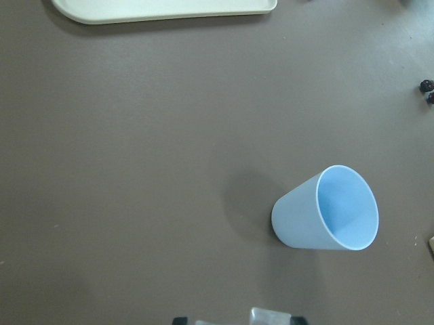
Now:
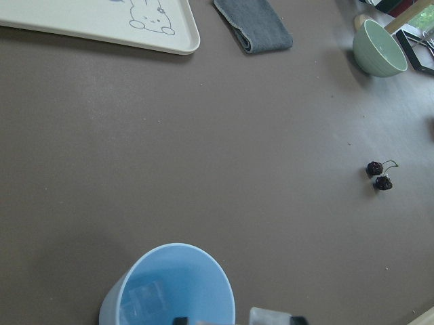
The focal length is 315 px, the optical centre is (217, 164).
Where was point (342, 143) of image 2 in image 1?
[397, 67]
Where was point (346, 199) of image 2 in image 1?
[407, 117]
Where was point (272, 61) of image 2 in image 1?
[329, 0]
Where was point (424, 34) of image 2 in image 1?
out of view
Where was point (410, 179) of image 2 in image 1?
out of view
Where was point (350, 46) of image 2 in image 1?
out of view
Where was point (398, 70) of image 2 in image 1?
out of view
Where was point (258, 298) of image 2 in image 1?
hidden
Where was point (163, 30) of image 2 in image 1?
out of view
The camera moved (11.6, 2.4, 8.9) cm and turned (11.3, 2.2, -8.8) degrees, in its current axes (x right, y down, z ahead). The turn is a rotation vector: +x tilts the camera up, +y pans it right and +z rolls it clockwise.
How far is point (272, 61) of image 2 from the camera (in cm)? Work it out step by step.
Same point in image 1: (329, 0)
Lens distortion: small
Without the rotation = (329, 0) rotated by (-11.3, -2.2, 8.8) degrees = (325, 90)
Shift in x = 325 − 272 = 53 px
Pixels from centre = 325 − 217 = 108 px
Depth = (focal length × move right − pixels from centre × move ahead) ÷ shift = (315 × 11.6 − 108 × 8.9) ÷ 53 = (3654 − 961.2) ÷ 53 = 2692.8 ÷ 53 = 50.8 cm
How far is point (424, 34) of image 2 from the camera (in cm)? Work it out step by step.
Same point in image 1: out of view, so can't triangulate
Depth ≈ 105.7 cm
